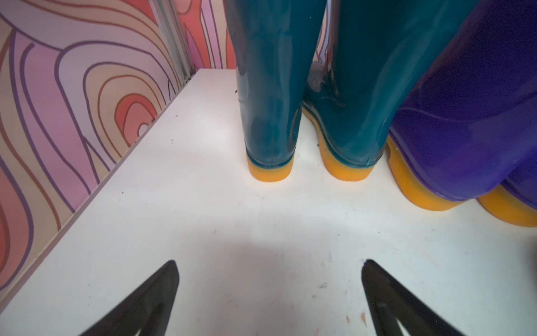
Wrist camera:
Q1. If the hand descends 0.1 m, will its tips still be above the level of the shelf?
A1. No.

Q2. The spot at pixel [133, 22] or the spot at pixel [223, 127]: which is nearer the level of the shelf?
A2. It's the spot at pixel [223, 127].

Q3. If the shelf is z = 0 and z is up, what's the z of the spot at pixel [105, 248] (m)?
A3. It's 0.000 m up.

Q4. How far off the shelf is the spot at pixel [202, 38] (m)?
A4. Its height is 0.046 m.

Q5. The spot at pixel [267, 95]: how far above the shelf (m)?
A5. Its height is 0.110 m.

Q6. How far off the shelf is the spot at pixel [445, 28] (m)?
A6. It's 0.151 m up.

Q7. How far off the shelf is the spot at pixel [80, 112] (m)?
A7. Its height is 0.043 m.

